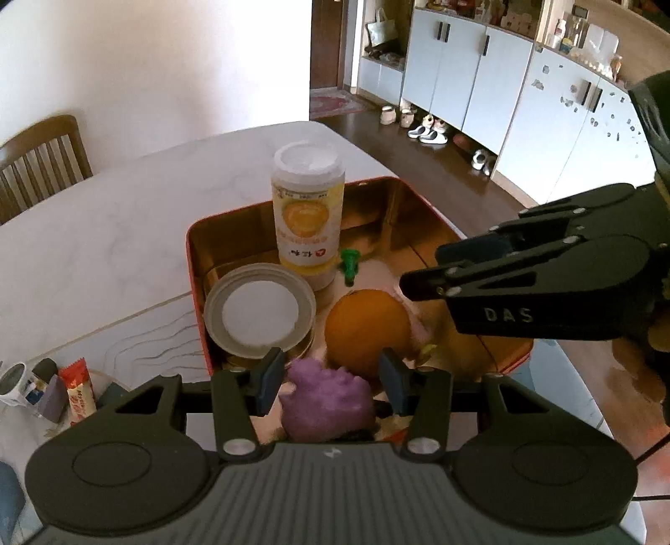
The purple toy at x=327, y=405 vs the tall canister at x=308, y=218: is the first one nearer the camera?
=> yes
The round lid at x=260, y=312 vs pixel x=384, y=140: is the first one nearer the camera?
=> yes
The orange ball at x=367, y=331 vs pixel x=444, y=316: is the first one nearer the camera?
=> yes
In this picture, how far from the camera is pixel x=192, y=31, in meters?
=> Somewhere near 0.689 meters.
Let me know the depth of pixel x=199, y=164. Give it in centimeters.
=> Pixel x=199, y=164 sits about 37.4 centimeters away.
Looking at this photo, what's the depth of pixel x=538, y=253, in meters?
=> 0.110 meters from the camera.
